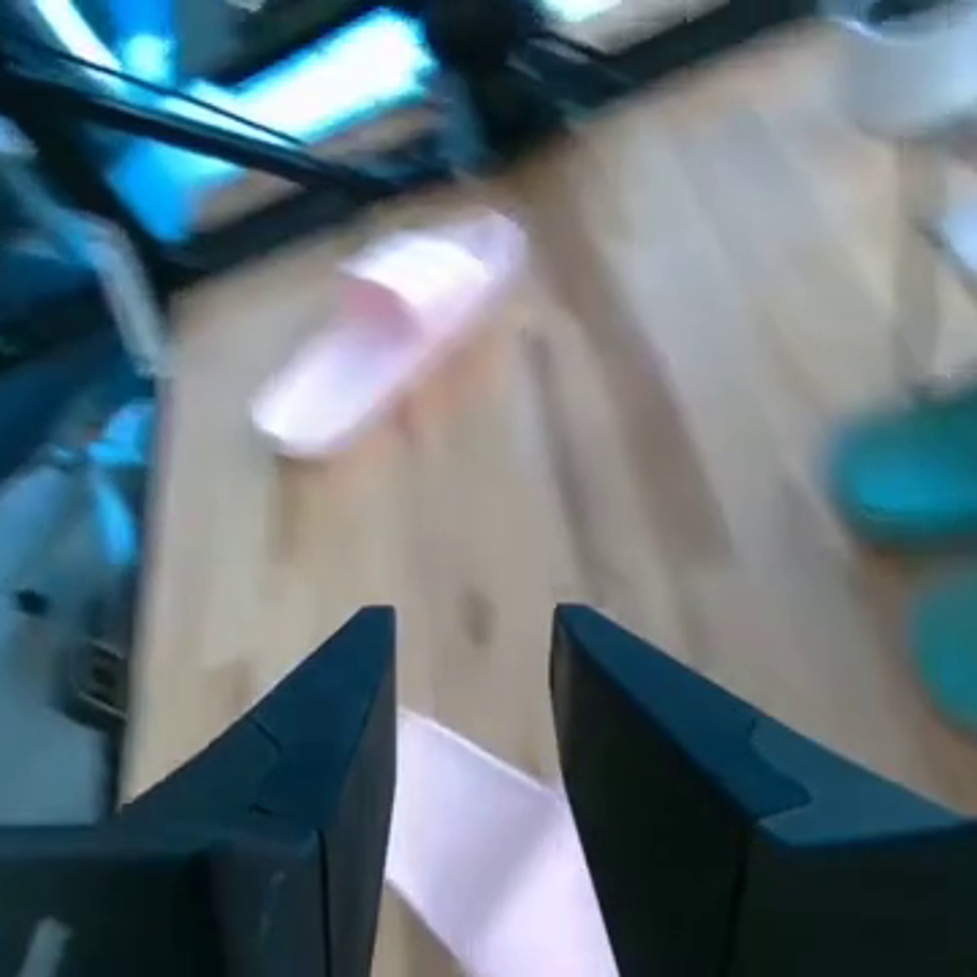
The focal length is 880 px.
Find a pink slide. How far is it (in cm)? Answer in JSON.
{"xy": [427, 280], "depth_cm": 63.0}
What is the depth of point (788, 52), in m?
0.69
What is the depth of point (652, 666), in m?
0.09
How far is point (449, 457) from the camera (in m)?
0.61
